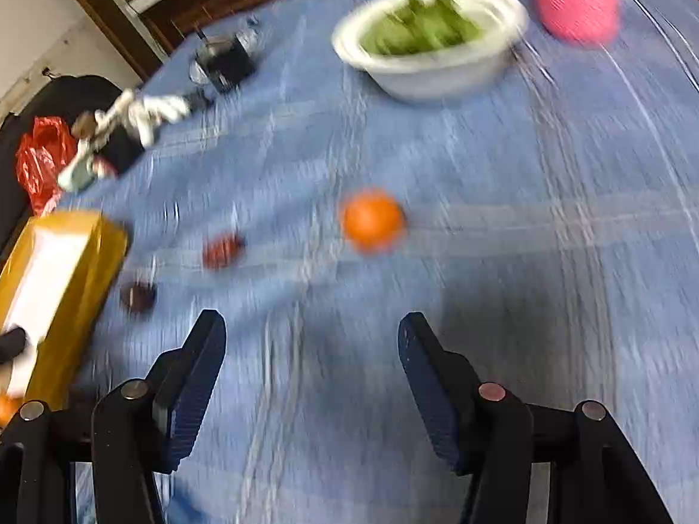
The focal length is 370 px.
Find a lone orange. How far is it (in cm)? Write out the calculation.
Position in the image: (371, 220)
Edges: (342, 231), (403, 209)
Size in the image = sqrt((403 - 342)**2 + (231 - 209)**2) = 65 px
Actual size ~ 3.5 cm
Distance from the camera = focal length * actual size / size in the image = 370 * 3.5 / 65 = 19.9 cm
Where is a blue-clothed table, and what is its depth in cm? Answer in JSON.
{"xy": [584, 228], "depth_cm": 15.4}
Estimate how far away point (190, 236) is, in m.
0.28
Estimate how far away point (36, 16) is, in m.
1.16
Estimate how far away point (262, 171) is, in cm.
29.2
